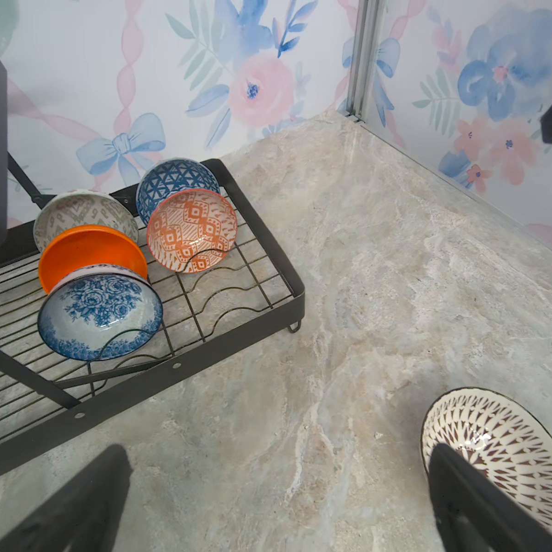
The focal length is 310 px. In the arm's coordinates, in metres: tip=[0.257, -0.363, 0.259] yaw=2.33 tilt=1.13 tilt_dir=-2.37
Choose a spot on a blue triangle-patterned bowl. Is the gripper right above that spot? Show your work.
Blue triangle-patterned bowl: pixel (175, 185)
Going straight down, the gripper lands at: (287, 517)
Gap right in the image ≈ -0.132 m
Gap up in the image ≈ 0.322 m
Image right, in the arm's axes = (cos(yaw), sin(yaw)) = (cos(2.33), sin(2.33)) = (-0.688, 0.725)
Image up, in the arm's axes = (-sin(yaw), cos(yaw)) = (-0.725, -0.688)
Move = gap right * image right + gap up * image up = -0.132 * (-0.688, 0.725) + 0.322 * (-0.725, -0.688) = (-0.143, -0.317) m
Target = tip + move = (0.257, -0.363) + (-0.143, -0.317) = (0.114, -0.680) m
Distance to move = sqrt((-0.143)^2 + (-0.317)^2) = 0.348 m
Lined up (within 0.02 m)? 0.348 >= 0.02, so no
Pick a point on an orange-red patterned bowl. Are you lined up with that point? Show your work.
Orange-red patterned bowl: pixel (192, 229)
Going straight down, the gripper lands at: (287, 517)
Gap right in the image ≈ -0.128 m
Gap up in the image ≈ 0.318 m
Image right, in the arm's axes = (cos(yaw), sin(yaw)) = (cos(2.33), sin(2.33)) = (-0.688, 0.725)
Image up, in the arm's axes = (-sin(yaw), cos(yaw)) = (-0.725, -0.688)
Move = gap right * image right + gap up * image up = -0.128 * (-0.688, 0.725) + 0.318 * (-0.725, -0.688) = (-0.142, -0.312) m
Target = tip + move = (0.257, -0.363) + (-0.142, -0.312) = (0.115, -0.675) m
Distance to move = sqrt((-0.142)^2 + (-0.312)^2) = 0.343 m
Lined up (within 0.02 m)? 0.343 >= 0.02, so no
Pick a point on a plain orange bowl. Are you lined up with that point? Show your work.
Plain orange bowl: pixel (87, 254)
Going straight down, the gripper lands at: (287, 517)
Gap right in the image ≈ -0.226 m
Gap up in the image ≈ 0.234 m
Image right, in the arm's axes = (cos(yaw), sin(yaw)) = (cos(2.33), sin(2.33)) = (-0.688, 0.725)
Image up, in the arm's axes = (-sin(yaw), cos(yaw)) = (-0.725, -0.688)
Move = gap right * image right + gap up * image up = -0.226 * (-0.688, 0.725) + 0.234 * (-0.725, -0.688) = (-0.014, -0.325) m
Target = tip + move = (0.257, -0.363) + (-0.014, -0.325) = (0.243, -0.688) m
Distance to move = sqrt((-0.014)^2 + (-0.325)^2) = 0.325 m
Lined up (within 0.02 m)? 0.325 >= 0.02, so no
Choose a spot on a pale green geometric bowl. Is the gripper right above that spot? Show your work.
Pale green geometric bowl: pixel (83, 213)
Going straight down, the gripper lands at: (287, 517)
Gap right in the image ≈ -0.239 m
Gap up in the image ≈ 0.282 m
Image right, in the arm's axes = (cos(yaw), sin(yaw)) = (cos(2.33), sin(2.33)) = (-0.688, 0.725)
Image up, in the arm's axes = (-sin(yaw), cos(yaw)) = (-0.725, -0.688)
Move = gap right * image right + gap up * image up = -0.239 * (-0.688, 0.725) + 0.282 * (-0.725, -0.688) = (-0.040, -0.367) m
Target = tip + move = (0.257, -0.363) + (-0.040, -0.367) = (0.217, -0.730) m
Distance to move = sqrt((-0.040)^2 + (-0.367)^2) = 0.369 m
Lined up (within 0.02 m)? 0.369 >= 0.02, so no
